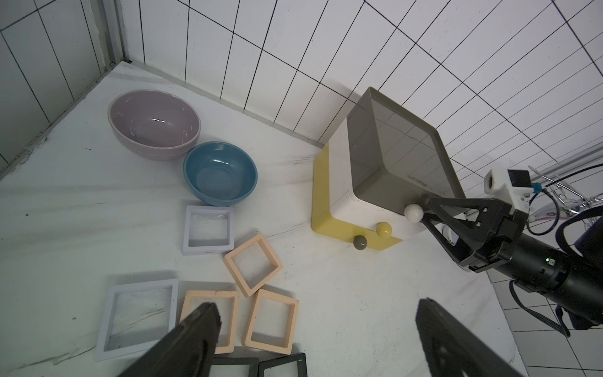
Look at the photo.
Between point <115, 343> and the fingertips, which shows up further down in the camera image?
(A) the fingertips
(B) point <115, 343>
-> (B) point <115, 343>
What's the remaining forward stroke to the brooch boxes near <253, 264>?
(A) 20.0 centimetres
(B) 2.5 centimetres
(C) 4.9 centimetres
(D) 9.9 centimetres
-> (A) 20.0 centimetres
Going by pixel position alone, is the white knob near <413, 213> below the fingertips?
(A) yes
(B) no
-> (B) no
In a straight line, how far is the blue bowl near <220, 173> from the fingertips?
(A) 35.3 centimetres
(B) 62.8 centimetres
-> (A) 35.3 centimetres
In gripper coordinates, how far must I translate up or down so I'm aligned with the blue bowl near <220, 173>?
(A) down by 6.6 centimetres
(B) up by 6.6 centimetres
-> (A) down by 6.6 centimetres
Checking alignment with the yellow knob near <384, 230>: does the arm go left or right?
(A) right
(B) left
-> (A) right
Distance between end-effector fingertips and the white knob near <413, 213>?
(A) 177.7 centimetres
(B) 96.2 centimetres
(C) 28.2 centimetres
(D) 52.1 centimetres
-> (C) 28.2 centimetres
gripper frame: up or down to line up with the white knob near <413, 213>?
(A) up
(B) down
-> (B) down
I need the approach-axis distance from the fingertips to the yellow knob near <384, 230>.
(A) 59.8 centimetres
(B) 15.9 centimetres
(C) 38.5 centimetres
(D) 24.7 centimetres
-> (D) 24.7 centimetres
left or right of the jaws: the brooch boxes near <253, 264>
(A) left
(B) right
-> (A) left
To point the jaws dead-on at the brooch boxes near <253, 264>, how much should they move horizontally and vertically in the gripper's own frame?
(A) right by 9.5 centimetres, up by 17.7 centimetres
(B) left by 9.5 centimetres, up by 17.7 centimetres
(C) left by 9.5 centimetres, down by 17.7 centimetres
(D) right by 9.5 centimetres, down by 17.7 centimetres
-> (C) left by 9.5 centimetres, down by 17.7 centimetres
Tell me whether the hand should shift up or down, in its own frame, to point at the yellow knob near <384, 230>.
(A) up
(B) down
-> (B) down
